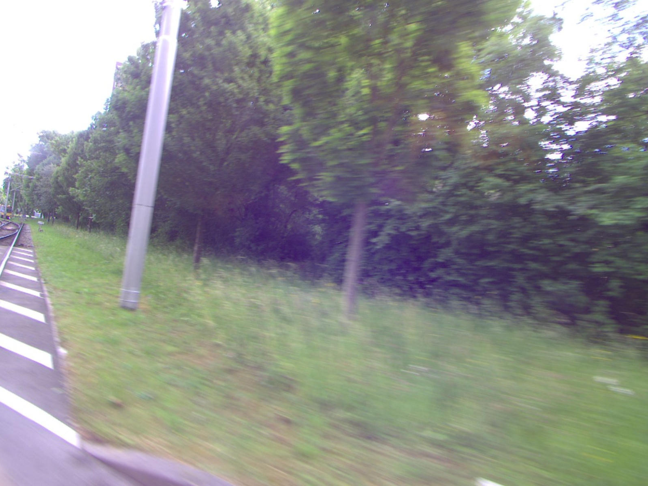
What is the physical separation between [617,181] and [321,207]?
9937mm

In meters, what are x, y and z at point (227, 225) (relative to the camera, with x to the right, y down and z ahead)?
(-6.33, -1.07, 26.31)

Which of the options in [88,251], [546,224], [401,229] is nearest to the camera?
[546,224]

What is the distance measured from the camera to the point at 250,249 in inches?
891

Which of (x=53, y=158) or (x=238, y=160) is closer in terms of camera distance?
(x=238, y=160)

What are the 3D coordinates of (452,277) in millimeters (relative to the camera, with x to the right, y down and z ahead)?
(3574, 923, 10982)

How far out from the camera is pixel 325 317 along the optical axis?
291 inches

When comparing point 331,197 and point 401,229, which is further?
point 401,229

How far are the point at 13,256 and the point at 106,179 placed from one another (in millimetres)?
9728

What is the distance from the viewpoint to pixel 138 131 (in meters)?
12.5

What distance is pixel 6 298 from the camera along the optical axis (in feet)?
23.5

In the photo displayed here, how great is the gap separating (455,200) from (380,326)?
5155mm

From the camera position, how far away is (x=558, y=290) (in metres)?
8.50

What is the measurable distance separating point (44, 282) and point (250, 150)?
6.62m

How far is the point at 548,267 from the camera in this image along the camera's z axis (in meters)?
8.99

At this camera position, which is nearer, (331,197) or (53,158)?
(331,197)

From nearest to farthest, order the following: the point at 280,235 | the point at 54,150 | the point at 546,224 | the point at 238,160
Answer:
the point at 546,224, the point at 238,160, the point at 280,235, the point at 54,150

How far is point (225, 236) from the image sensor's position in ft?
88.1

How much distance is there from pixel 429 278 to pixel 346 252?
2.79 metres

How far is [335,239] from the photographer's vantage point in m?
14.1

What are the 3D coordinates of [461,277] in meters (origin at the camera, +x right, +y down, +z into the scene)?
(3.69, 0.89, 10.65)

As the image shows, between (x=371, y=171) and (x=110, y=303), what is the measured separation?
5.86 m

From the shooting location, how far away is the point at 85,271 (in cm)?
1229
